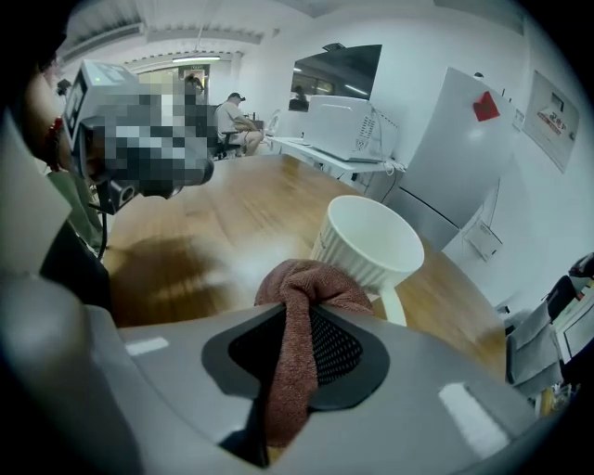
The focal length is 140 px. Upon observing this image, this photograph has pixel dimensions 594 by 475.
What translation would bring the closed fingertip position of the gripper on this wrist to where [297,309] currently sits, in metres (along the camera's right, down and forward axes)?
(0.005, 0.003, -0.008)

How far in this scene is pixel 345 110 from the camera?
41.8cm

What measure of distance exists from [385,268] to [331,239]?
49mm

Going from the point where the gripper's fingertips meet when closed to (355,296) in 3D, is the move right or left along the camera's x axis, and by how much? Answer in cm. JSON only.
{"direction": "right", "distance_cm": 5.1}

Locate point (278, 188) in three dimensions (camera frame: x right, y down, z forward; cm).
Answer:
(-5.0, -11.1, 32.4)

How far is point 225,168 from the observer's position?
1.230ft

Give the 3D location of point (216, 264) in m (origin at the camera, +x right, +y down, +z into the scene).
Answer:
(-0.104, 0.037, 0.158)

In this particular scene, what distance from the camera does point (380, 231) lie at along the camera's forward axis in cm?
14.2

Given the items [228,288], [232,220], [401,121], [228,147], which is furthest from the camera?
[228,147]

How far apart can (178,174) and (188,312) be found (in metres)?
0.131

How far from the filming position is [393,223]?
0.443 feet

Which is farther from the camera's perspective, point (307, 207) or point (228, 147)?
point (228, 147)

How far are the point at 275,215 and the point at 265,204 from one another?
39mm

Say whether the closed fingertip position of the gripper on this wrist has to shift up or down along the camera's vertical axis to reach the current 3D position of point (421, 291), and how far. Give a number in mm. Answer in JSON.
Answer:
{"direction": "down", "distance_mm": 41}

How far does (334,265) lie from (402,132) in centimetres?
163.9

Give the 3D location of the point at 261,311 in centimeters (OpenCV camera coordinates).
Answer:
(-2.6, 5.1, 8.5)

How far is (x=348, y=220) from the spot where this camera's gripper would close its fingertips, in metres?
0.099

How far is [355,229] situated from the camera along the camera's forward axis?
0.148 m

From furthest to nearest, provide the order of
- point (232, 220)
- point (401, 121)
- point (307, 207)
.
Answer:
point (401, 121), point (307, 207), point (232, 220)

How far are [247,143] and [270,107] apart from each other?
1.133 meters

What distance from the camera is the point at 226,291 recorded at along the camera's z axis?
138mm

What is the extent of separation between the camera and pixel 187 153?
0.083 metres

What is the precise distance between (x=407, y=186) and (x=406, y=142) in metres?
0.707

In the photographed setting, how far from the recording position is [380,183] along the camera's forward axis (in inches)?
52.33

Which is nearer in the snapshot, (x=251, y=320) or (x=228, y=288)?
(x=251, y=320)

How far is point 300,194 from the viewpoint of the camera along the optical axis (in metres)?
0.322
